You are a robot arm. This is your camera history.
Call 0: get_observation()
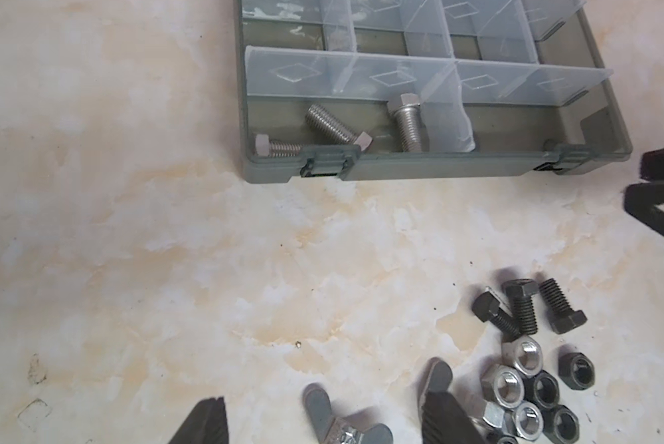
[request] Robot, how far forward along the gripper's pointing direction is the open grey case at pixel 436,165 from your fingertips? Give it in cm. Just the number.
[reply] 20.9
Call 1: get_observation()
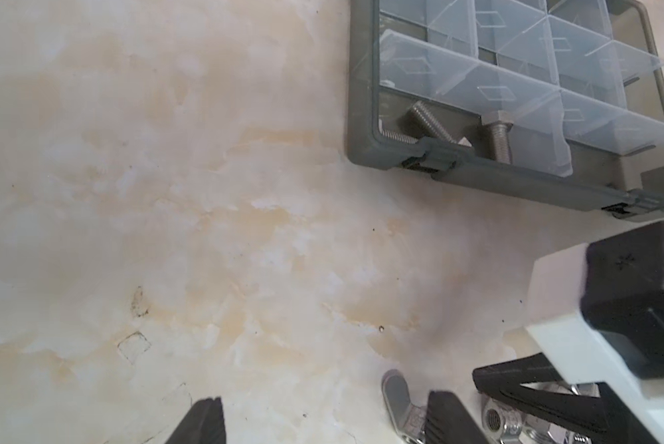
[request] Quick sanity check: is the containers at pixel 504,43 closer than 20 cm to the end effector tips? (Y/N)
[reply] N.
